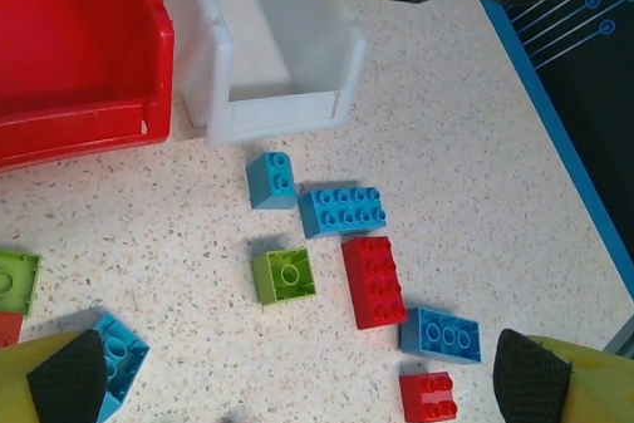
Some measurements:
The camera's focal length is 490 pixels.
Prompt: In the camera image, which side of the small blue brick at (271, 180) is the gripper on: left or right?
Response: right

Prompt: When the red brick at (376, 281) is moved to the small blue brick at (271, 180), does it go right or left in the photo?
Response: left

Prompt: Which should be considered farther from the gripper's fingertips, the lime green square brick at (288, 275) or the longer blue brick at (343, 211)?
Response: longer blue brick

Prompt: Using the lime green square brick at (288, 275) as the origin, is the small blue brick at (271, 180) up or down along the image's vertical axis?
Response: up

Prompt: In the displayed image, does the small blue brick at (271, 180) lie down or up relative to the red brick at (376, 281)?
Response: up

